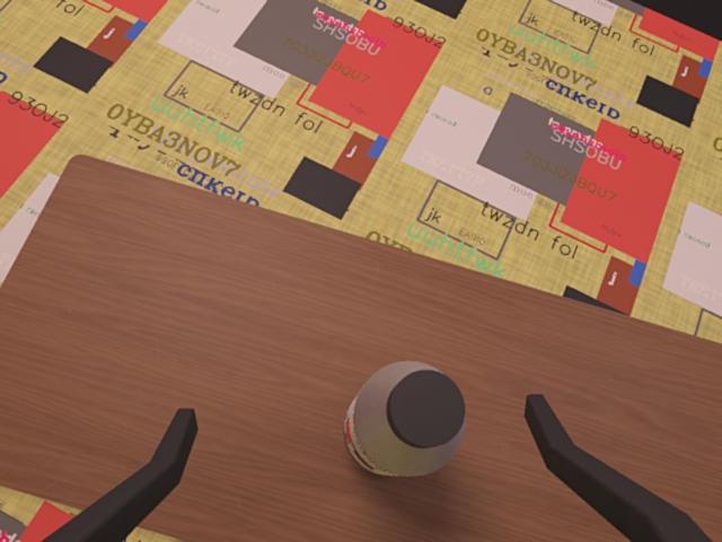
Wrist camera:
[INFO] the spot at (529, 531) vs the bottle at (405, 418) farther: spot at (529, 531)
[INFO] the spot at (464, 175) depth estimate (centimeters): 40.7
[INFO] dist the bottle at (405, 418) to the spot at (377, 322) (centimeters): 14.4
